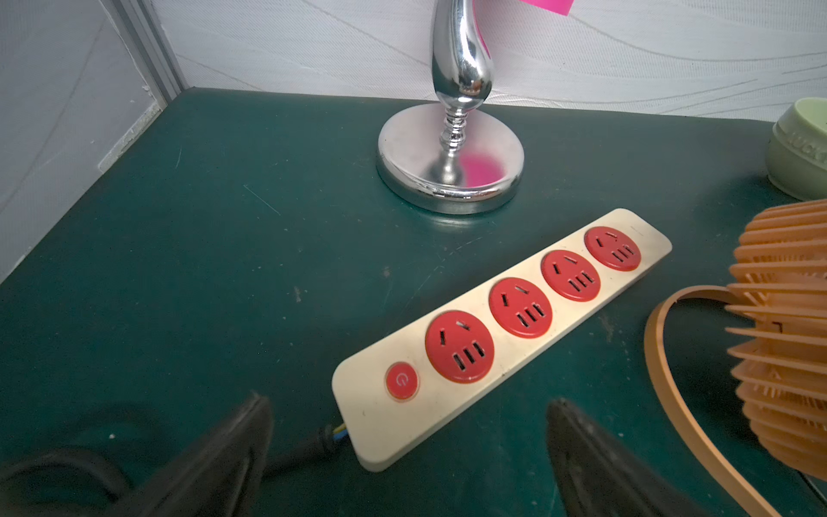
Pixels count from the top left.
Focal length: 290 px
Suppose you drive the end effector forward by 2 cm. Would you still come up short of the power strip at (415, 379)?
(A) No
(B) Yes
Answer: (B)
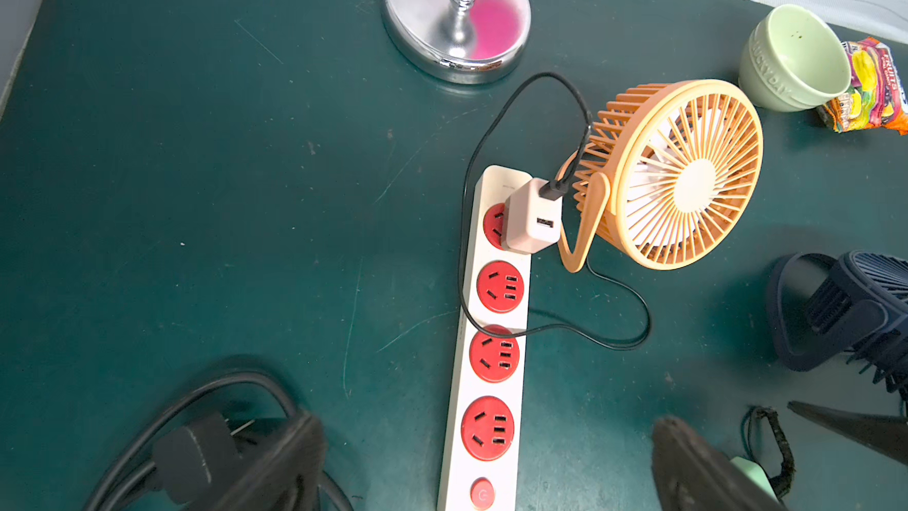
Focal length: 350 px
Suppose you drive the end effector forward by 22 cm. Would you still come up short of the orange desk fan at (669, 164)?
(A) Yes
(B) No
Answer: (B)
